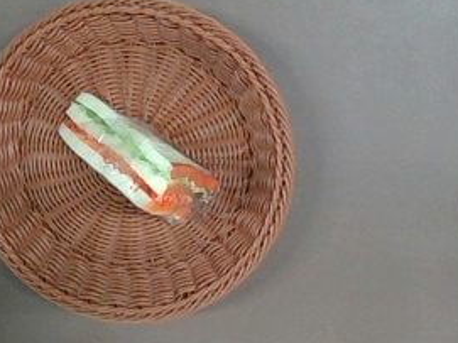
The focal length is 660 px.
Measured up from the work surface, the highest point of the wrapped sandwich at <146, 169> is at 13.1cm.
